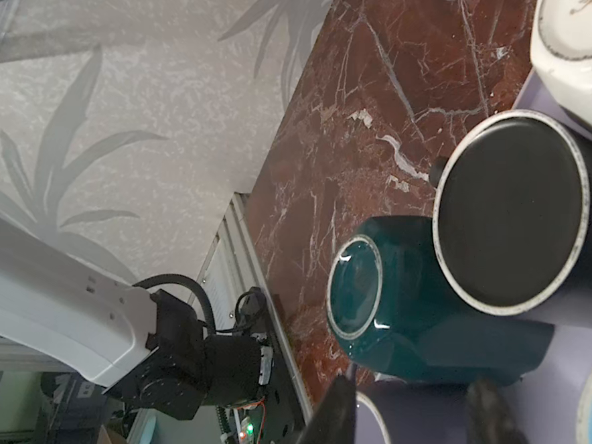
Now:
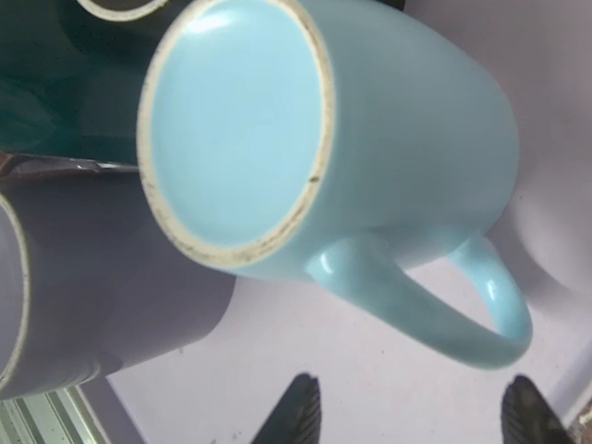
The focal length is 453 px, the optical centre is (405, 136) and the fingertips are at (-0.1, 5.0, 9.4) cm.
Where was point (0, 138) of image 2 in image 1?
[386, 368]
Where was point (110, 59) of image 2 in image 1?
[452, 312]
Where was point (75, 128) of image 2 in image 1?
[425, 361]
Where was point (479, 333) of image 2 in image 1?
out of view
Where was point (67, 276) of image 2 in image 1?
out of view
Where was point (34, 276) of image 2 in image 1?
out of view
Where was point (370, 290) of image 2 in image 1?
out of view
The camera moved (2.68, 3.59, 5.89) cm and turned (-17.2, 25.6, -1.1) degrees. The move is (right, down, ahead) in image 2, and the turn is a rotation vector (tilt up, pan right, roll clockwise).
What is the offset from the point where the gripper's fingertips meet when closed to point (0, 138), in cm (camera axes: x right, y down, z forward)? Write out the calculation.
Match in image 1: (386, 368)
Lens distortion: small
Corrected for the turn = (386, 368) rotated by (17.2, -25.6, 1.1) degrees = (173, 229)
Parallax in x = 173 - 0 = 173 px
Pixels from centre = 173 - 405 = -232 px
Depth = (focal length * move right - pixels from centre * move ahead) / parallax = (453 * 2.68 - (-232) * 5.89) / 173 = (1214.04 - (-1366.48)) / 173 = 2580.52 / 173 = 14.9 cm
Right of the camera = (x - centre x) * depth / focal length = (0 - 405) * 14.9 / 453 = -13.3 cm
Down from the camera = (y - centre y) * depth / focal length = (138 - 136) * 14.9 / 453 = 0.1 cm
Offset = (right, down, depth) - fingertips = (-13.3, 0.1, 14.9) - (-0.1, 5.0, 9.4) = (-13.2, -4.9, 5.5) cm
If I closed now, would that point be between the fingertips? no
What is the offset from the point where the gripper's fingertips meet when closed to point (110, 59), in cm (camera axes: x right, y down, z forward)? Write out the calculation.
Match in image 1: (452, 312)
Lens distortion: small
Corrected for the turn = (452, 312) rotated by (17.2, -25.6, 1.1) degrees = (243, 170)
Parallax in x = 243 - 110 = 133 px
Pixels from centre = 243 - 405 = -162 px
Depth = (focal length * move right - pixels from centre * move ahead) / parallax = (453 * 2.68 - (-162) * 5.89) / 133 = (1214.04 - (-954.18)) / 133 = 2168.22 / 133 = 16.3 cm
Right of the camera ≈ -10.6 cm
Down from the camera ≈ -2.6 cm
Offset = (right, down, depth) - fingertips = (-10.6, -2.6, 16.3) - (-0.1, 5.0, 9.4) = (-10.5, -7.6, 6.9) cm
If I closed now, would that point be between the fingertips? no
